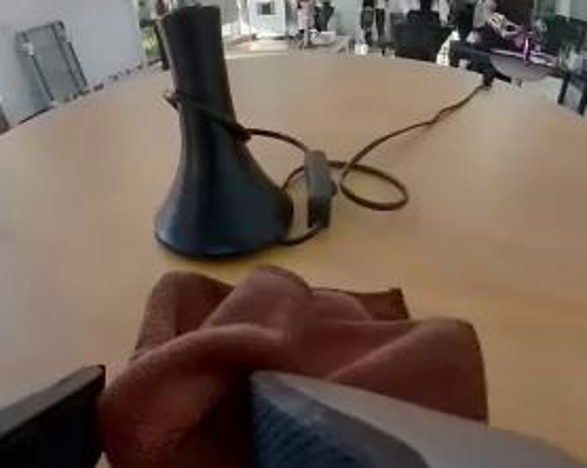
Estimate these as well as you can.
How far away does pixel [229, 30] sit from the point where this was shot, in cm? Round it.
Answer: 513
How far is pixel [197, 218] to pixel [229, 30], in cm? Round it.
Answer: 624
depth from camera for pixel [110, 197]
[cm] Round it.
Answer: 24
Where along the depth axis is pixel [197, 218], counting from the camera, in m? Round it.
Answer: 0.18
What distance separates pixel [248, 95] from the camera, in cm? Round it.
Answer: 45
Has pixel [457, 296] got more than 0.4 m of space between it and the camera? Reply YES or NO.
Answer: NO
